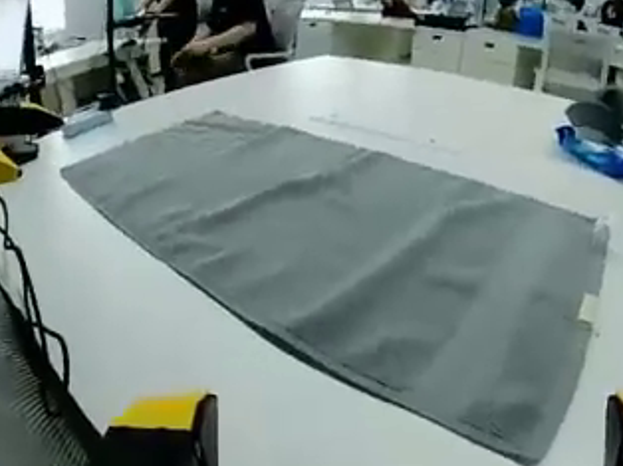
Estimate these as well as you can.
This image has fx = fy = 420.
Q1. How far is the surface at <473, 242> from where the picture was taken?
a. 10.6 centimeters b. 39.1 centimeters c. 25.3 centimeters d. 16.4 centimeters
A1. b. 39.1 centimeters

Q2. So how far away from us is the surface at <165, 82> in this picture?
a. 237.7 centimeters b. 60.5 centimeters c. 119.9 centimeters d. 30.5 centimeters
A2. a. 237.7 centimeters

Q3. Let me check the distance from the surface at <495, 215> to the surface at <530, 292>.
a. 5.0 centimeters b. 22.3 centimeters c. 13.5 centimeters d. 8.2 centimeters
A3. c. 13.5 centimeters

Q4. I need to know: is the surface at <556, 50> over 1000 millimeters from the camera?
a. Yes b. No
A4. a. Yes

